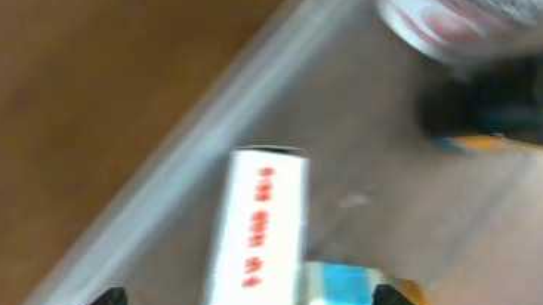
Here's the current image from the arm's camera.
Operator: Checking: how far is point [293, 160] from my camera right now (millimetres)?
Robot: 181 mm
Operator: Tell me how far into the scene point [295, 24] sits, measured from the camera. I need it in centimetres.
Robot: 23.9 cm
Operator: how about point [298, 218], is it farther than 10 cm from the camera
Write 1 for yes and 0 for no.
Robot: 1
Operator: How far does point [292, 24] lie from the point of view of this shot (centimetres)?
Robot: 23.9 cm
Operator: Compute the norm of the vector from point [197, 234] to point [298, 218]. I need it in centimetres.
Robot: 6.7 cm
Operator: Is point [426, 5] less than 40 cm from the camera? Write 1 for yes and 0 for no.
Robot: 1
